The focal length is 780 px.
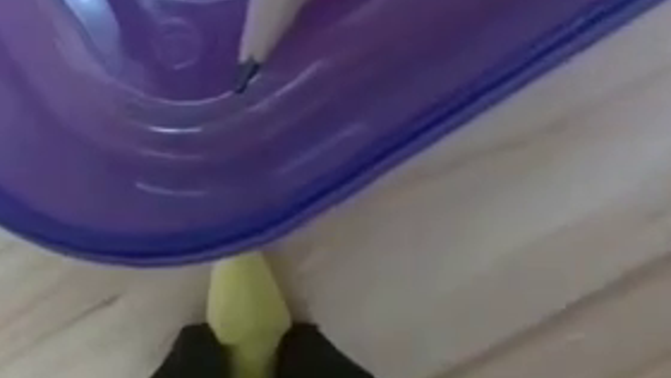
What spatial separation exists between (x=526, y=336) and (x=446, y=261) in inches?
0.48

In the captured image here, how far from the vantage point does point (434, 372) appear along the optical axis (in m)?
0.091

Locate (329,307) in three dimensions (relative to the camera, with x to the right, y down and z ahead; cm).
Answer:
(-0.1, 1.3, 8.9)

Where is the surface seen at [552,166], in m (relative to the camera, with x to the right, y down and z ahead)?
(0.022, -0.002, 0.085)

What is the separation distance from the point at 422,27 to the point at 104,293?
0.047m

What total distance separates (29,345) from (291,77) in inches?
1.78

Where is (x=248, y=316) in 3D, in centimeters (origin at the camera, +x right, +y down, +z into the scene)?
(-1.0, 1.5, 8.9)

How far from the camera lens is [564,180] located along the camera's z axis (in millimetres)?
85

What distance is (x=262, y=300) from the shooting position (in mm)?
89

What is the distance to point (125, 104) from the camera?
3.41 inches

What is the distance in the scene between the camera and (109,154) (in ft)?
0.287

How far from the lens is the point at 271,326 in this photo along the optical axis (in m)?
0.090

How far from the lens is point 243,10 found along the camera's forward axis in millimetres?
85

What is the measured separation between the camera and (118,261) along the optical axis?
0.290 ft

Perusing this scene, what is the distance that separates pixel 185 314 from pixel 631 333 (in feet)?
0.160

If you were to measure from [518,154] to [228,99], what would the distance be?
0.102 ft

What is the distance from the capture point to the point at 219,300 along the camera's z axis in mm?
89

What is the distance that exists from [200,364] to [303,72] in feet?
0.115
